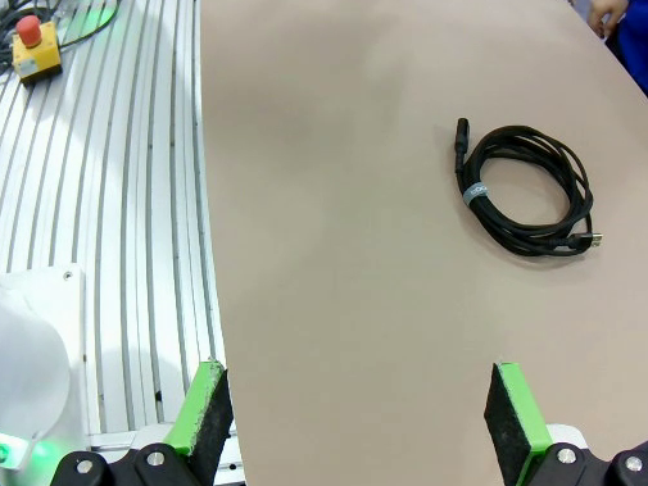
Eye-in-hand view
### Who is nearer to the camera, the point at x=50, y=275 or the point at x=9, y=339?
point at x=9, y=339

### How distant is the point at x=9, y=339 from the point at x=475, y=91? Answer in centimetres. Digits only.
50.7

### which one is more distant the point at x=105, y=226 or the point at x=184, y=428
point at x=105, y=226

### What's the depth of the point at x=262, y=304 in this frame? Answer in centimetres. Digits only.
31.7

### how far the point at x=262, y=304 from the point at x=542, y=400
Answer in centimetres. Digits only.
21.4

